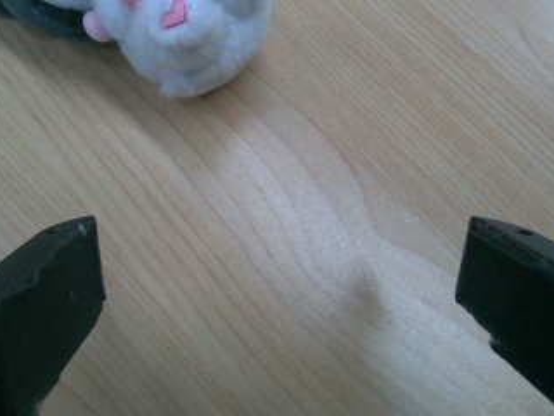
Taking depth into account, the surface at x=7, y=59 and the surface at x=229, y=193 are 11.0cm apart.
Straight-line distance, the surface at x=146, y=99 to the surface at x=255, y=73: 4.5cm.
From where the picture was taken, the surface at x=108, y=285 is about 12.5cm away.
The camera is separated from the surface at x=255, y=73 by 15.2cm.
